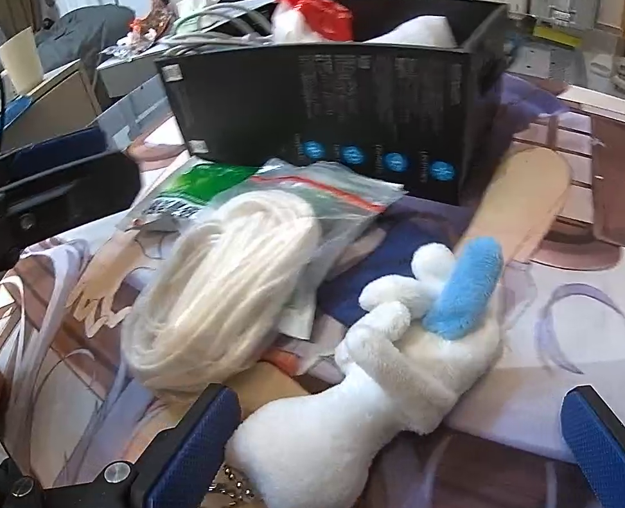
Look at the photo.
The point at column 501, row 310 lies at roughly 5.1 in from the camera.
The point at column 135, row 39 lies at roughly 45.8 in from the camera.
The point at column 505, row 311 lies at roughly 5.0 in from the camera.
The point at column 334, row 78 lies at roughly 6.1 in from the camera.
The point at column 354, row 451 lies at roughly 3.7 in from the camera.
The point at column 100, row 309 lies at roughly 6.9 in from the camera.
